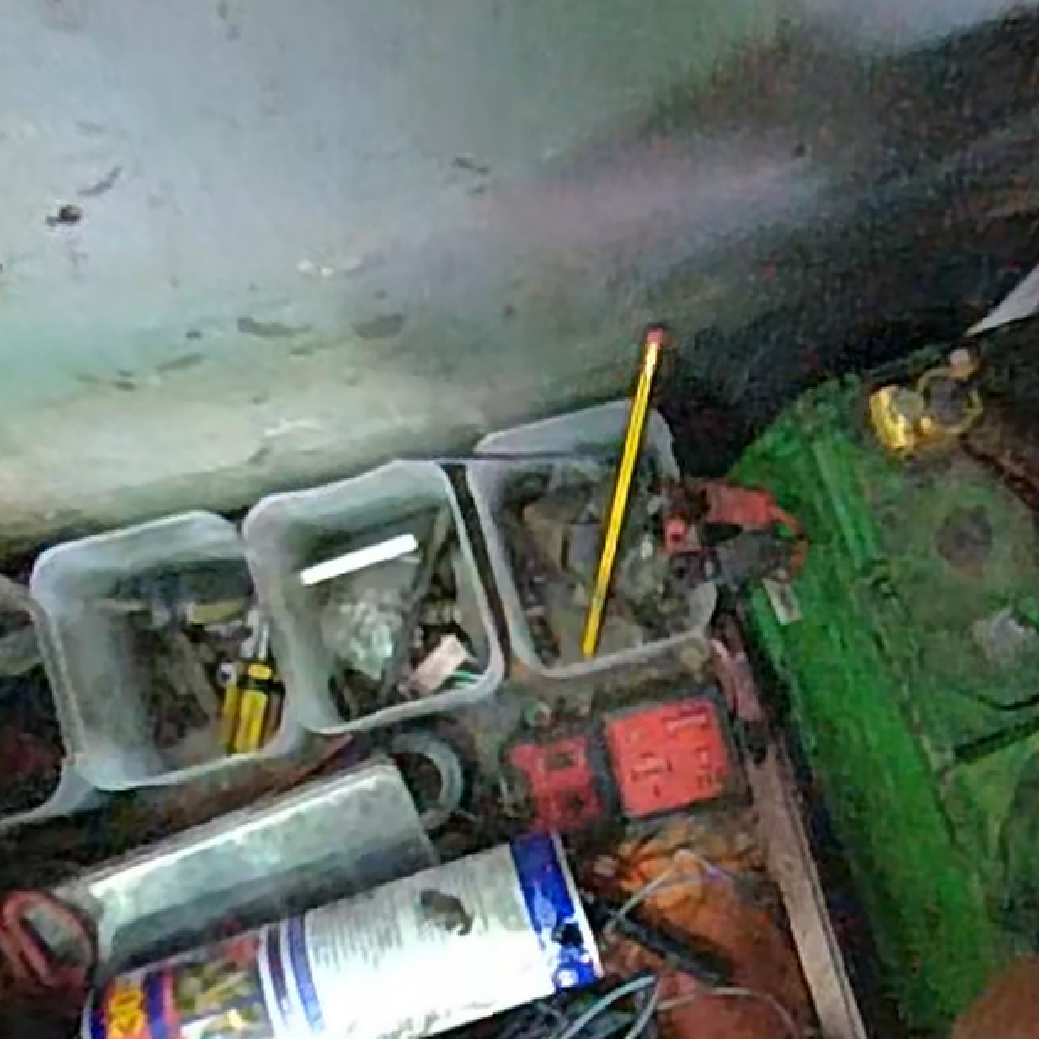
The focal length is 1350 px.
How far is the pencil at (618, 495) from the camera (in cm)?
58.2
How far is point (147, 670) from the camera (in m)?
0.552
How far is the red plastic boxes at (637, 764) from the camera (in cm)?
62.0
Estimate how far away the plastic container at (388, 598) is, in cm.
59.2
